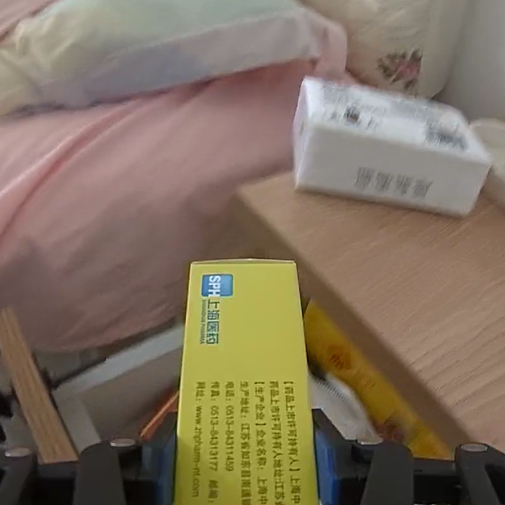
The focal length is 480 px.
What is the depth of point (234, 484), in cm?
10.2
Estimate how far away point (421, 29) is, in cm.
46.7
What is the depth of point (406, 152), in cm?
29.2
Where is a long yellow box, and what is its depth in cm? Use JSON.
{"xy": [246, 459], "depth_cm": 10.5}
